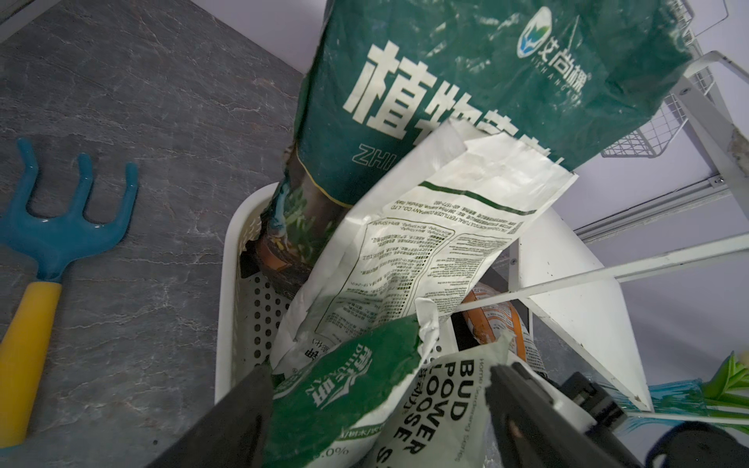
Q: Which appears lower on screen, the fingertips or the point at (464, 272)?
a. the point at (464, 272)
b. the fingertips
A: b.
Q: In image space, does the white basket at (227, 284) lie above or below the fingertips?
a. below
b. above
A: b.
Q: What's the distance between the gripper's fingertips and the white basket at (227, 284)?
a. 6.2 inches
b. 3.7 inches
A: a.
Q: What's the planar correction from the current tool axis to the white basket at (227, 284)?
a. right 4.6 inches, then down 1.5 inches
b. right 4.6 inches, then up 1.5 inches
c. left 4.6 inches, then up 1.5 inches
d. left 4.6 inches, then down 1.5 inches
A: d.
